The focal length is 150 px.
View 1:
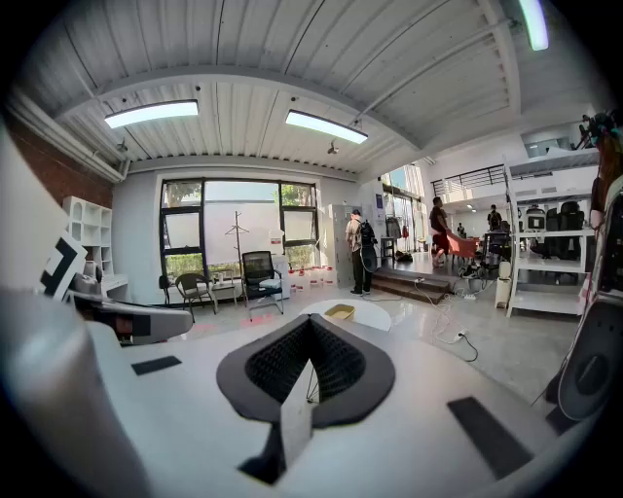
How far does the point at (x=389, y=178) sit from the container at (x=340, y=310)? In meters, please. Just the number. 5.5
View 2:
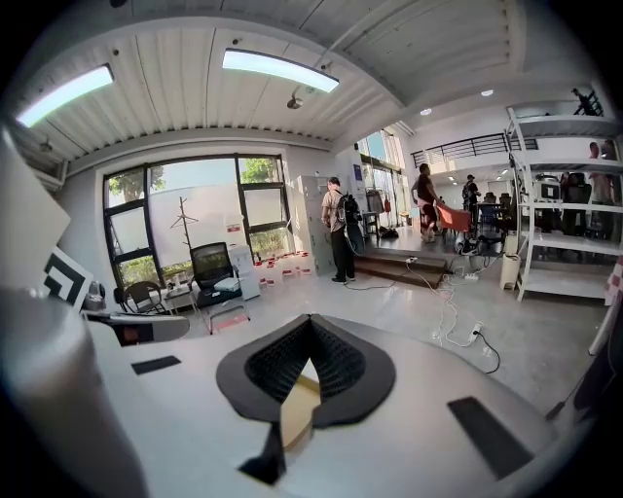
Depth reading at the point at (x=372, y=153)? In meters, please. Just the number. 4.2
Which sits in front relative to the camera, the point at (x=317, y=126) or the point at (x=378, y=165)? point at (x=317, y=126)
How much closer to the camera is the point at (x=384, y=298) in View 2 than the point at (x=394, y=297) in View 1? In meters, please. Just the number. 0.6
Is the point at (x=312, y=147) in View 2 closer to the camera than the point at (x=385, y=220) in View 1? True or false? True
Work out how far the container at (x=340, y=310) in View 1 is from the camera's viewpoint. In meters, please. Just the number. 0.7
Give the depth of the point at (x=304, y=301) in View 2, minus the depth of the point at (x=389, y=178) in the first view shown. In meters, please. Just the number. -2.8
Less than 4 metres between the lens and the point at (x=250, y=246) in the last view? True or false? True
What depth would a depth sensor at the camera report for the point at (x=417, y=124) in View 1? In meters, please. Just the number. 1.6
